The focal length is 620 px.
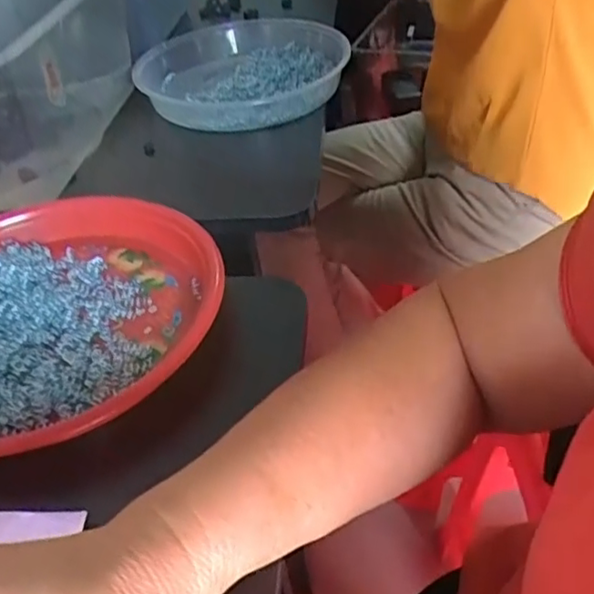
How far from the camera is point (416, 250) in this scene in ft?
2.598

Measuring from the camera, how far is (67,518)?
1.020ft

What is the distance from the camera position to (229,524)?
0.752ft

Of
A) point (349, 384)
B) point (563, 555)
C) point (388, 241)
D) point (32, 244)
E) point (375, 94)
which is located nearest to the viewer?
point (563, 555)

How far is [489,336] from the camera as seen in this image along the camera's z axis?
30.8 cm

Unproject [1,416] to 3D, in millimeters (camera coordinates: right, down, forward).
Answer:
(-168, 68, 355)

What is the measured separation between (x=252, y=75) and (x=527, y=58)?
0.363 meters

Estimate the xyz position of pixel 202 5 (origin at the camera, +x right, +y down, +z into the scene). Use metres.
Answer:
(-0.133, -0.413, 0.882)

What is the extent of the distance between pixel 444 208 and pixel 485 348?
0.473 meters

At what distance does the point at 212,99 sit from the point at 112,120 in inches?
4.43

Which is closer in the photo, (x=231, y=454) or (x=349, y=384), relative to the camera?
(x=231, y=454)

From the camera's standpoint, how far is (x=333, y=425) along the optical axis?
27.8cm

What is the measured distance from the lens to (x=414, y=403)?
303 mm

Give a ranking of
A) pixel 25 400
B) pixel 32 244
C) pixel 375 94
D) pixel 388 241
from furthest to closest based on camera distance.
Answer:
pixel 375 94
pixel 388 241
pixel 32 244
pixel 25 400

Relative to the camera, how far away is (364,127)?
35.12 inches

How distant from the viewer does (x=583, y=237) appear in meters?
0.267

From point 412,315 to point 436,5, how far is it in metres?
0.762

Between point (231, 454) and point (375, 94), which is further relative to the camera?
point (375, 94)

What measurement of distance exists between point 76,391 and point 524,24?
0.618m

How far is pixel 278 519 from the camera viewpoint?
24.5cm

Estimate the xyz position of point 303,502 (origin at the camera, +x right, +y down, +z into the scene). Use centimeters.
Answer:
(0.3, 8.5, 25.8)

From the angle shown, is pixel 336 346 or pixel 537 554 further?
pixel 336 346

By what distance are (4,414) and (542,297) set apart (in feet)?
0.972
